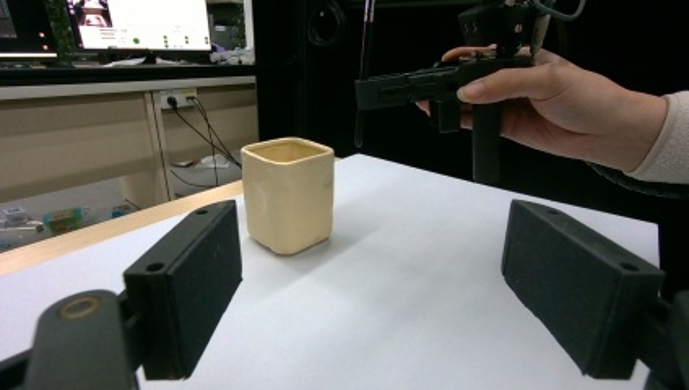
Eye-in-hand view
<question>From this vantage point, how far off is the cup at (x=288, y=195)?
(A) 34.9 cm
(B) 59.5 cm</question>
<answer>A</answer>
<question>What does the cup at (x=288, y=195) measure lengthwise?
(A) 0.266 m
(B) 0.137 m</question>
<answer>B</answer>
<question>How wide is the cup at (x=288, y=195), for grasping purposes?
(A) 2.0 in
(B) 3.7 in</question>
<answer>B</answer>
